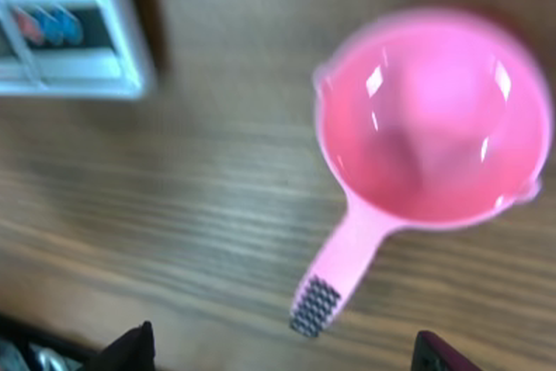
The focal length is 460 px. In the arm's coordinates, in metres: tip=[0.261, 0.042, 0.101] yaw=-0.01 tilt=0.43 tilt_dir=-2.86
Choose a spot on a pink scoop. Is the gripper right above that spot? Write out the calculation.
Pink scoop: at (435, 113)
Where the gripper would land: (392, 150)
Offset right in the image ~ 0.014 m
Offset up in the image ~ 0.016 m
Image right, in the arm's axes = (cos(yaw), sin(yaw)) = (cos(-0.01), sin(-0.01)) = (1.000, -0.010)
Image up, in the arm's axes = (-sin(yaw), cos(yaw)) = (0.010, 1.000)
Move = offset right * image right + offset up * image up = 0.014 * (1.000, -0.010) + 0.016 * (0.010, 1.000) = (0.014, 0.016) m
New position = tip + move = (0.261, 0.042) + (0.014, 0.016) = (0.275, 0.058) m
Length of the move = sqrt(0.014**2 + 0.016**2) = 0.021 m
Lined up (within 0.02 m)? 0.021 >= 0.02, so no
